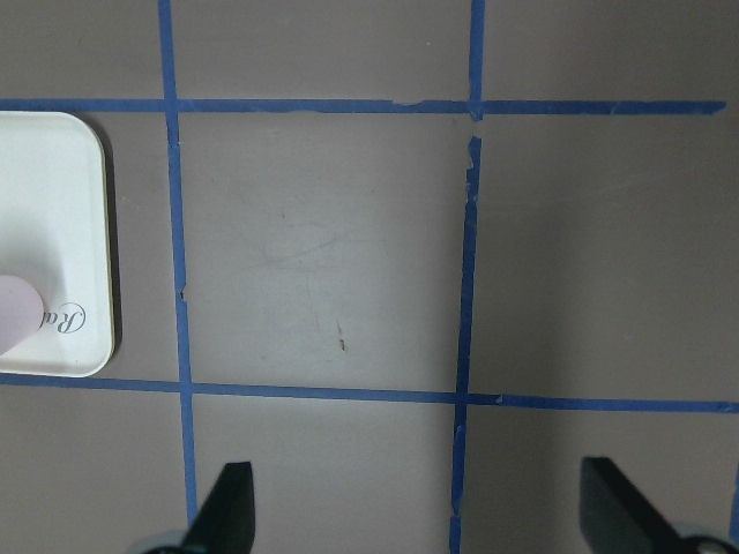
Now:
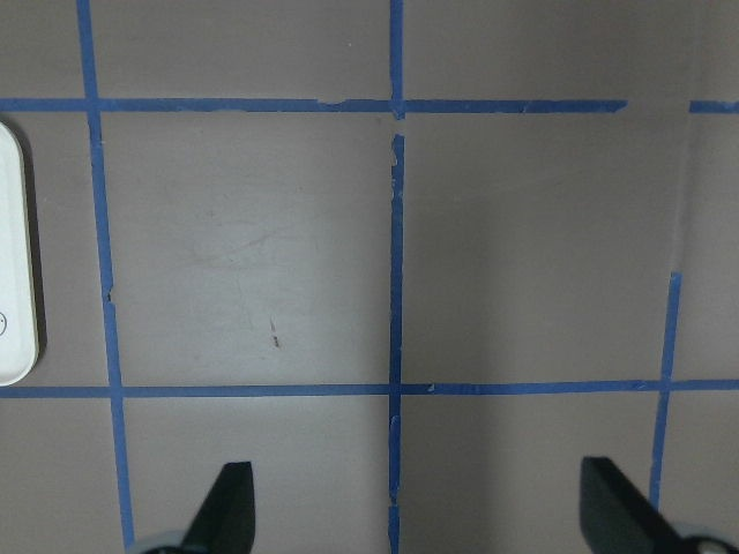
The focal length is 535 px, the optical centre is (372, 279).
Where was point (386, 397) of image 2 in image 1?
[452, 406]
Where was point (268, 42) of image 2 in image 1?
[345, 41]
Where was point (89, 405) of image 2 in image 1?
[160, 399]
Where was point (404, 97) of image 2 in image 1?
[483, 98]
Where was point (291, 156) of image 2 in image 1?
[364, 158]
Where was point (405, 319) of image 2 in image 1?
[475, 327]
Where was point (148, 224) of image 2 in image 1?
[221, 224]
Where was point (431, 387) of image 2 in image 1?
[499, 398]
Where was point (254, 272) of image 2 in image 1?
[323, 275]
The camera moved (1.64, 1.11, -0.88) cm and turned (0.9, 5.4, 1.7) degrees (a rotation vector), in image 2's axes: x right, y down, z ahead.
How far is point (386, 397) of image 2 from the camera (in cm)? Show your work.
Same point in image 1: (452, 406)
Lens distortion: small
Corrected for the turn = (452, 406) rotated by (-0.9, -5.4, -1.7) degrees = (405, 412)
Shift in x = 405 - 386 = 19 px
Pixels from centre = 405 - 372 = 33 px
Depth = (focal length · move right - pixels from centre · move ahead) / shift = (535 · 1.64 - 33 · (-0.88)) / 19 = (877.4 - (-29.04)) / 19 = 906.44 / 19 = 47.7 cm
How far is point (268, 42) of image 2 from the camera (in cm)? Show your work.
Same point in image 1: (345, 41)
Lens distortion: small
Corrected for the turn = (345, 41) rotated by (-0.9, -5.4, -1.7) degrees = (287, 50)
Shift in x = 287 - 268 = 19 px
Pixels from centre = 287 - 372 = -85 px
Depth = (focal length · move right - pixels from centre · move ahead) / shift = (535 · 1.64 - (-85) · (-0.88)) / 19 = (877.4 - 74.8) / 19 = 802.6 / 19 = 42.2 cm
